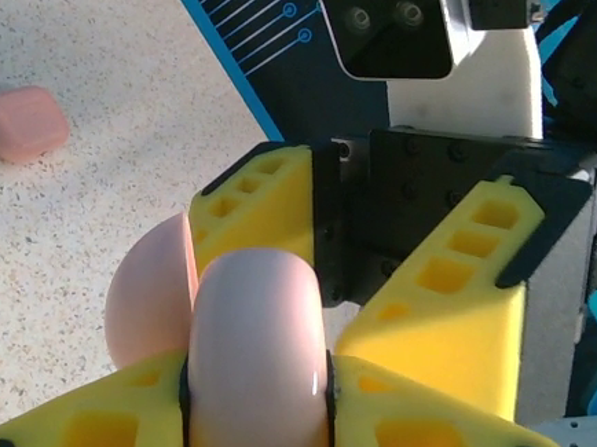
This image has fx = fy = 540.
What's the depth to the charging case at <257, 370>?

7.1 cm

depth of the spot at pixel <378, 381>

8.3 cm

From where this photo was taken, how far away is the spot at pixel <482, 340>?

10.9 cm

